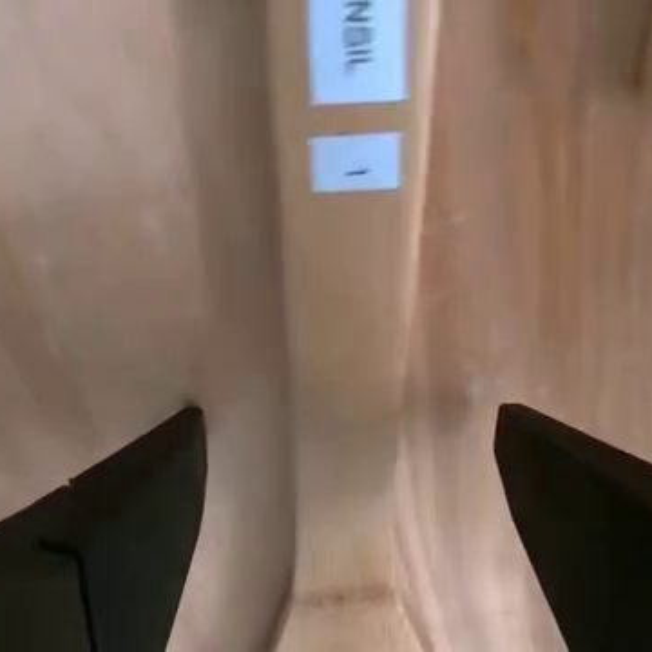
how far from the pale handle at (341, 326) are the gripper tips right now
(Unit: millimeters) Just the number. 23
